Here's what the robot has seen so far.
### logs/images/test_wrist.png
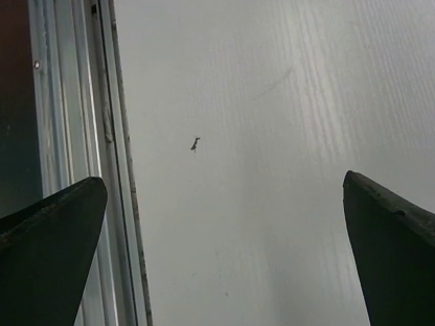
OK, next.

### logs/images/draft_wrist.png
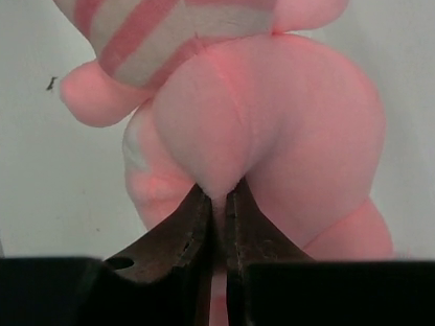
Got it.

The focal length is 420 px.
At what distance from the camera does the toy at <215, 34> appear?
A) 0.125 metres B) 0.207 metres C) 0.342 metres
A)
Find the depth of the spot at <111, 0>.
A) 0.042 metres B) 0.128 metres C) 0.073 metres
B)
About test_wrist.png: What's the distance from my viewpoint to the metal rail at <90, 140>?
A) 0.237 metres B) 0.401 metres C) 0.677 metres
B)
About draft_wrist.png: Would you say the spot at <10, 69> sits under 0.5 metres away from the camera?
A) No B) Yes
B)
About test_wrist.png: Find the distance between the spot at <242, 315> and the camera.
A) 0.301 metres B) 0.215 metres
A)
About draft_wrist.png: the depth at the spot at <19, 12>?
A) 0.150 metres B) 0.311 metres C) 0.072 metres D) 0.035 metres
B)
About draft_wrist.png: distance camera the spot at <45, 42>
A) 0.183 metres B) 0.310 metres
B)
